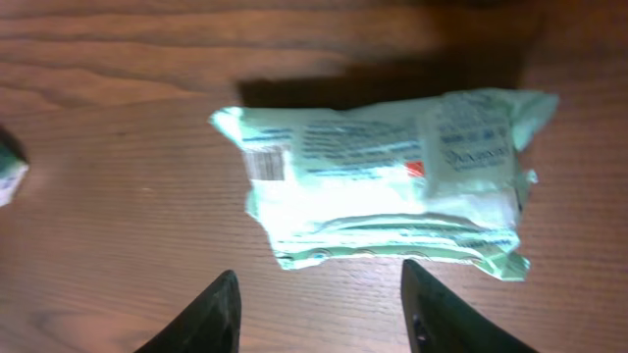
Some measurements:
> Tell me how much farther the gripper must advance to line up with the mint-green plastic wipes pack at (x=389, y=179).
0.9 inches
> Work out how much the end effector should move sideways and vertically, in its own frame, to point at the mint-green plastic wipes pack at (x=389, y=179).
right by 1.0 inches; up by 1.0 inches
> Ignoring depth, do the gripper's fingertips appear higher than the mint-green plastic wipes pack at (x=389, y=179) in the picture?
no
